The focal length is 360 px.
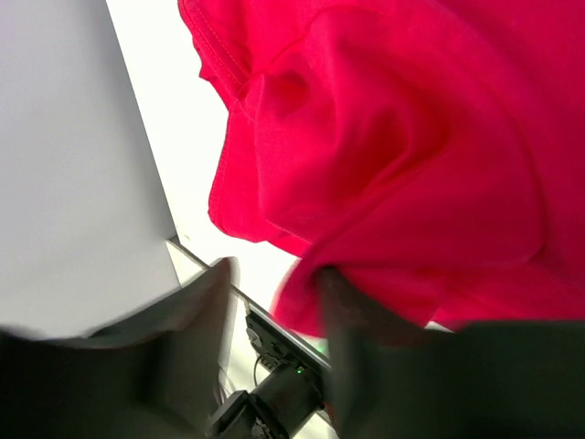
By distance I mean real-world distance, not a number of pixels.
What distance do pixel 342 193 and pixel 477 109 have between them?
5.9cm

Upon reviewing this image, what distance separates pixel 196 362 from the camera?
0.281 feet

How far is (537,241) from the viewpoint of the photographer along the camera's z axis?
13.1 centimetres

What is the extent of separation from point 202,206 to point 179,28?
0.599ft

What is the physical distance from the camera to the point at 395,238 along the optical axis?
132mm

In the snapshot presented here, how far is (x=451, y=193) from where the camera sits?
0.425 feet

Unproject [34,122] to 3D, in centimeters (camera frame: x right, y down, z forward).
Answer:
(-27.1, -11.0, 37.5)

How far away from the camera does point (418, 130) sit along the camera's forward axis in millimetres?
137

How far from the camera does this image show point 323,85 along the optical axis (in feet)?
0.527

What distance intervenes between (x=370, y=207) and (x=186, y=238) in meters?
0.396

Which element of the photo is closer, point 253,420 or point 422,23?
point 422,23

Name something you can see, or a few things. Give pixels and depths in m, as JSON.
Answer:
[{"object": "white table", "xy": [174, 119], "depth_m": 0.353}]

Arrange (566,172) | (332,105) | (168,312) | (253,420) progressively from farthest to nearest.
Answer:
1. (253,420)
2. (332,105)
3. (566,172)
4. (168,312)

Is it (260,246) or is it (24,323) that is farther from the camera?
(24,323)

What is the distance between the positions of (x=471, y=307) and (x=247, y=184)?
15.5 centimetres

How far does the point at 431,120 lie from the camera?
5.33 inches

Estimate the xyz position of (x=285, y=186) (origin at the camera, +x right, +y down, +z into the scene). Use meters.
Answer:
(-0.002, -0.017, 0.159)

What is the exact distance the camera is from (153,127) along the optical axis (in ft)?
1.311
